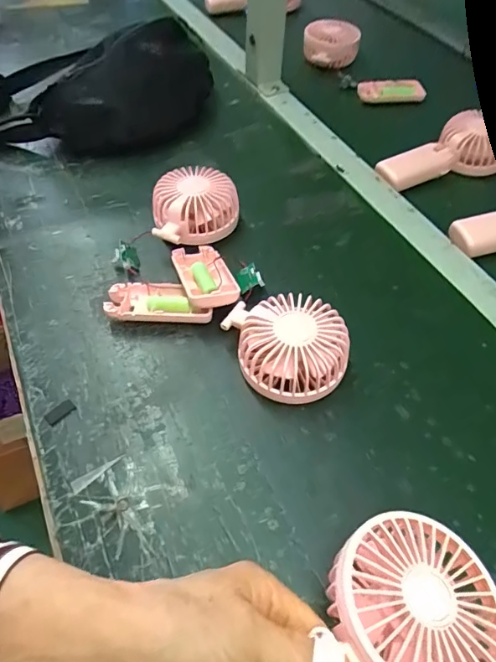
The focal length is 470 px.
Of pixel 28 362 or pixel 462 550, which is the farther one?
pixel 28 362

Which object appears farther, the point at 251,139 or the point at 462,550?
the point at 251,139

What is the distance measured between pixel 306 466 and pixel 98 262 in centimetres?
28.0

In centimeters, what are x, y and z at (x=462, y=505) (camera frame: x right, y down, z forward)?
(15.1, 12.3, 33.2)

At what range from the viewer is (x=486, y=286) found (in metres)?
0.466

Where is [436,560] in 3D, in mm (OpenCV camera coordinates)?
(103, 125, 257)

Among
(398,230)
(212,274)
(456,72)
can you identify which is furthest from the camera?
(456,72)

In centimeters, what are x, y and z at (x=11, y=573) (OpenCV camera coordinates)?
(-11.7, 12.0, 23.3)

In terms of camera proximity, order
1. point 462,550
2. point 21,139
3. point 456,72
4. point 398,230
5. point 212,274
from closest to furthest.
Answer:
point 462,550, point 212,274, point 398,230, point 21,139, point 456,72

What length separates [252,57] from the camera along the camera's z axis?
67.5 centimetres

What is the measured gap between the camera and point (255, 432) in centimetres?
36.3

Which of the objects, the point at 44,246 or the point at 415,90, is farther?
the point at 415,90

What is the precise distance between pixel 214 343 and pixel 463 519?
9.14 inches

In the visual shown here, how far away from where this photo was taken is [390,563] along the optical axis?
25.0 centimetres

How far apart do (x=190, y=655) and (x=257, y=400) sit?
20.0cm

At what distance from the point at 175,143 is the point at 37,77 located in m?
0.219

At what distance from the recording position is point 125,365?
0.397m

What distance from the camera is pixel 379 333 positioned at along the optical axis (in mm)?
426

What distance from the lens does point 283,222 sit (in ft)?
1.689

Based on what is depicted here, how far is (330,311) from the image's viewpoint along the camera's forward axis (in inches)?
14.85

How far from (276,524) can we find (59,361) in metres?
0.222

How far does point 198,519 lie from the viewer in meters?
0.323

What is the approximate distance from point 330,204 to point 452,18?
592 mm
